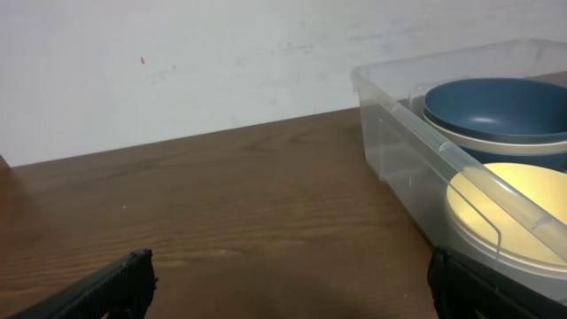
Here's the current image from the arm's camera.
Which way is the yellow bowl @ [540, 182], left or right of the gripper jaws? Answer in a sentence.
The lateral correction needed for the yellow bowl @ [540, 182] is to the right.
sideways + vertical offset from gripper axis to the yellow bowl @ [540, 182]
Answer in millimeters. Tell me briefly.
The gripper should go 234 mm right and 61 mm down.
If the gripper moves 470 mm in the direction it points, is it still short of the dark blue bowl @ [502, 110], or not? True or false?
false
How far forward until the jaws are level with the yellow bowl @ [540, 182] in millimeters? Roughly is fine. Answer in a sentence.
In the gripper's forward direction, the gap from the tips to the yellow bowl @ [540, 182] measures 155 mm.
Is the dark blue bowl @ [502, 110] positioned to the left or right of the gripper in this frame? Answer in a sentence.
The side of the gripper that the dark blue bowl @ [502, 110] is on is the right.
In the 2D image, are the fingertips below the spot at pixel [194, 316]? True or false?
False.
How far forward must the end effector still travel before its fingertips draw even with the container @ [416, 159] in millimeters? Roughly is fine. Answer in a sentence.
To be level with the container @ [416, 159], the gripper must still advance 169 mm.
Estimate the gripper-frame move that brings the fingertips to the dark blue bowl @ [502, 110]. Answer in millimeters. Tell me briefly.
It's 297 mm right, 38 mm down and 310 mm forward.
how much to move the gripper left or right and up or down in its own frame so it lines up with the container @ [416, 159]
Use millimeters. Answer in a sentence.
It's 122 mm right and 45 mm down in the gripper's frame.
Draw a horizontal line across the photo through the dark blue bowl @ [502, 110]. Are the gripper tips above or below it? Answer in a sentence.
In the photo, the gripper tips are below the dark blue bowl @ [502, 110].
